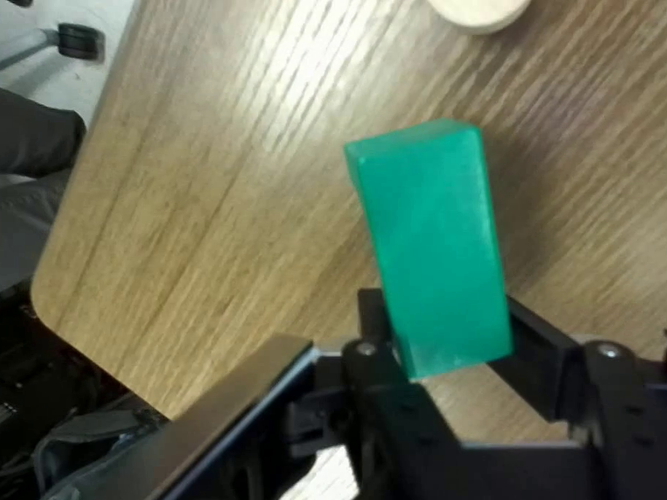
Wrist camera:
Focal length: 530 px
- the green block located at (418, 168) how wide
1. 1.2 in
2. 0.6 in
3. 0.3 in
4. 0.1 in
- 1. 1.2 in
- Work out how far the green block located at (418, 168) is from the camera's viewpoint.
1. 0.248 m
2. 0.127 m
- 2. 0.127 m
